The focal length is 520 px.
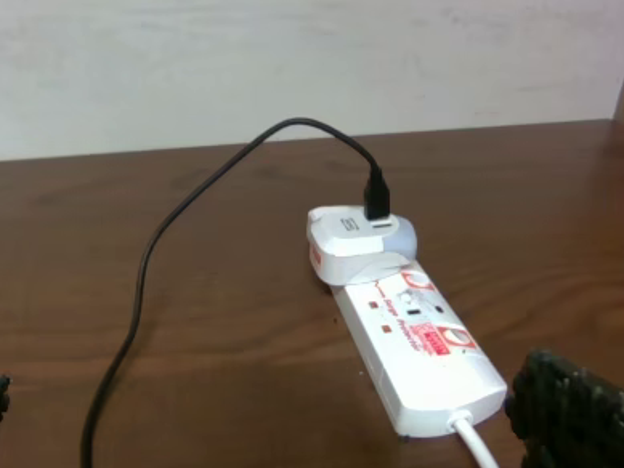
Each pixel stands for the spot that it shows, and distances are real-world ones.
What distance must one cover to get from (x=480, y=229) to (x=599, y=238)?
9.7 centimetres

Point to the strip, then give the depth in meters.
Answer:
(409, 348), 0.313 meters

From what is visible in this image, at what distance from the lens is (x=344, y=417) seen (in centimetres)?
29.8

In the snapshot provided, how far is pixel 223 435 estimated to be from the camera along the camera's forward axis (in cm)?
28.3

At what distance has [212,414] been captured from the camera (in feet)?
0.96

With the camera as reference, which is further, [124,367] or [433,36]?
[433,36]

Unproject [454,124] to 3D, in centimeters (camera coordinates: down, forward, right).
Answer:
(-13.9, 68.4, 17.7)

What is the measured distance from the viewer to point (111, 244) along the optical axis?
0.43 m

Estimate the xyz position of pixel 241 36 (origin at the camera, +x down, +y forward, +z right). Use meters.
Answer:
(-0.216, 0.557, -0.078)

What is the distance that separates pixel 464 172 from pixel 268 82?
236 millimetres

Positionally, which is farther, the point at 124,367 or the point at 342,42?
the point at 342,42

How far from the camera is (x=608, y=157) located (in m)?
0.62

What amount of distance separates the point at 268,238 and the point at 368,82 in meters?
0.27

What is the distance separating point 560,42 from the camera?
659 millimetres

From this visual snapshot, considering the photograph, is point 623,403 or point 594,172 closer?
point 623,403

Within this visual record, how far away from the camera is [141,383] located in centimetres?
30.8

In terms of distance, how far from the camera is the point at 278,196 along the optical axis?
1.692 feet

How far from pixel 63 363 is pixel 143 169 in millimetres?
284
